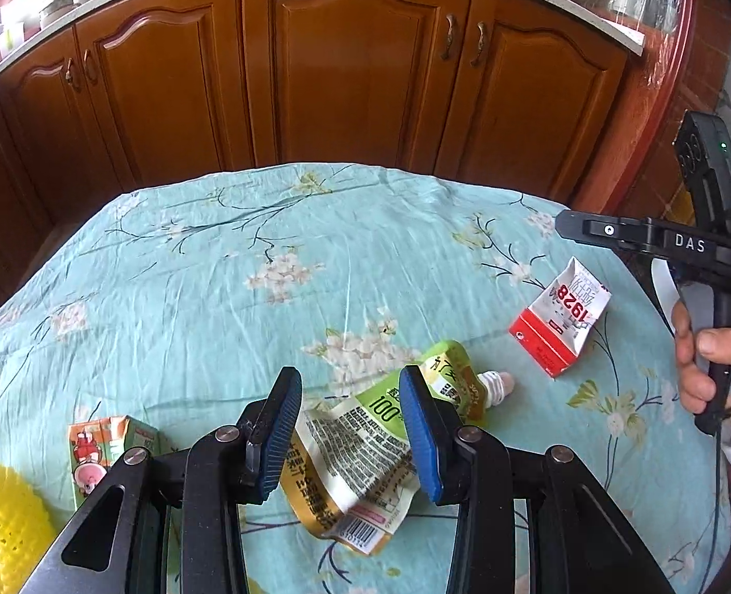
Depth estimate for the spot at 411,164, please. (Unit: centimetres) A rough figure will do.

About 75 centimetres from the camera.

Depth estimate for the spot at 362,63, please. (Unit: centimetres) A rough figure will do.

About 54 centimetres from the camera.

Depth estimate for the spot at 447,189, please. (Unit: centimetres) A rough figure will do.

About 36 centimetres from the camera.

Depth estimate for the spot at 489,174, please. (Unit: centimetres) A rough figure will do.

About 77 centimetres from the camera.

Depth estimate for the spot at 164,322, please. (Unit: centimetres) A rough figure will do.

About 18 centimetres from the camera.

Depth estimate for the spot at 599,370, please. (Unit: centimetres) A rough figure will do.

About 19 centimetres from the camera.

